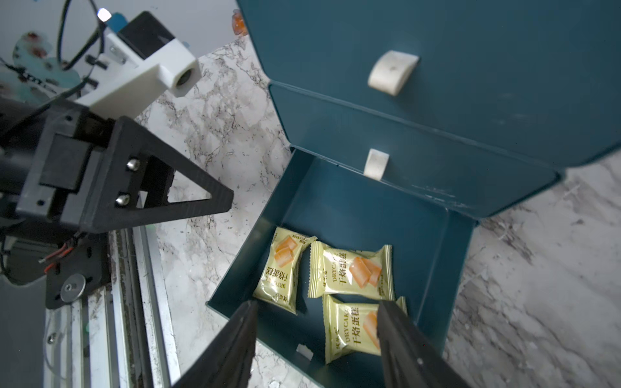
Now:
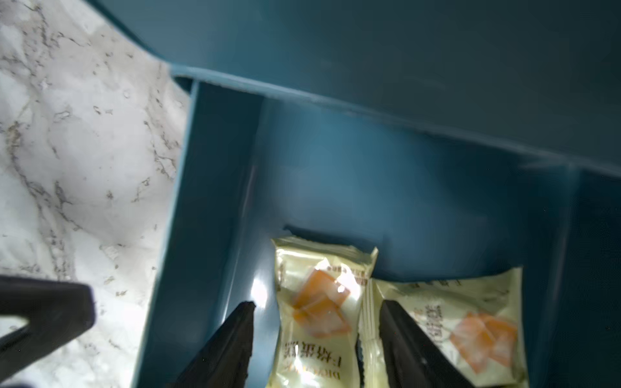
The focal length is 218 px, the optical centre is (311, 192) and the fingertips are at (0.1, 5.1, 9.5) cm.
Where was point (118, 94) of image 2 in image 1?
[253, 149]
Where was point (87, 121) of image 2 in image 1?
[238, 157]
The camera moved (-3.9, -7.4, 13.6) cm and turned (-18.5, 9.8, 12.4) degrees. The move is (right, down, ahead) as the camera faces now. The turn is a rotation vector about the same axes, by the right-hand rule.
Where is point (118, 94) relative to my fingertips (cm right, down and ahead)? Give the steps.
In image 1: (253, 149)
Lens distortion: small
Without the rotation = (253, 149) rotated by (18.5, -9.8, -12.4) degrees = (182, 84)
Shift in x = 182 - 118 = 64 px
Pixels from centre = 182 - 311 = -129 px
Depth = (focal length · move right - pixels from centre · move ahead) / shift = (218 · (-3.9) - (-129) · 13.6) / 64 = (-850.2 - (-1754.4)) / 64 = 904.2 / 64 = 14.1 cm
Right of the camera ≈ -12.6 cm
Down from the camera ≈ -6.0 cm
From the fingertips = (right, down, depth) - fingertips = (-12.6, -6.0, 14.1) - (0.1, 5.1, 9.5) = (-12.7, -11.1, 4.6) cm
Between the fingers? no
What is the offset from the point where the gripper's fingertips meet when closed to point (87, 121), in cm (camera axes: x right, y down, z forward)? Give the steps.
In image 1: (238, 157)
Lens distortion: small
Without the rotation = (238, 157) rotated by (18.5, -9.8, -12.4) degrees = (167, 97)
Shift in x = 167 - 87 = 80 px
Pixels from centre = 167 - 311 = -144 px
Depth = (focal length · move right - pixels from centre · move ahead) / shift = (218 · (-3.9) - (-144) · 13.6) / 80 = (-850.2 - (-1958.4)) / 80 = 1108.2 / 80 = 13.9 cm
Right of the camera ≈ -14.4 cm
Down from the camera ≈ -4.3 cm
From the fingertips = (right, down, depth) - fingertips = (-14.4, -4.3, 13.9) - (0.1, 5.1, 9.5) = (-14.5, -9.4, 4.4) cm
Between the fingers? no
